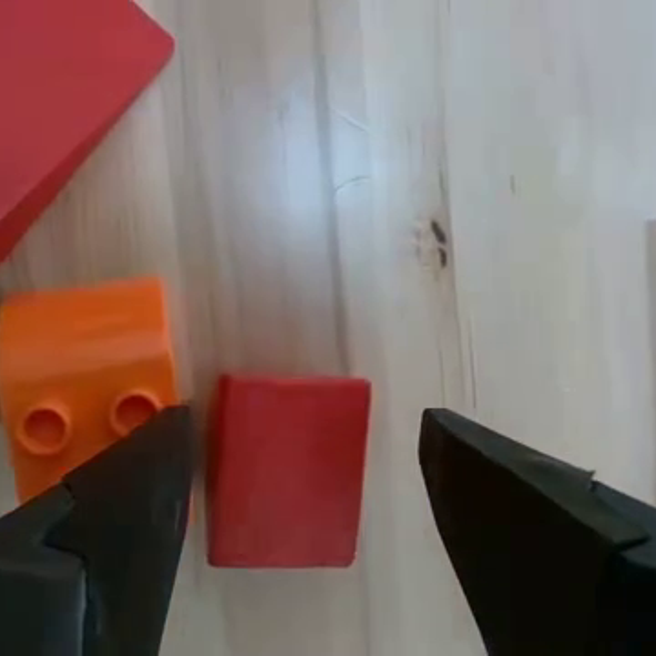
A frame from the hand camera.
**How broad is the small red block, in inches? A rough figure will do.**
1 in.

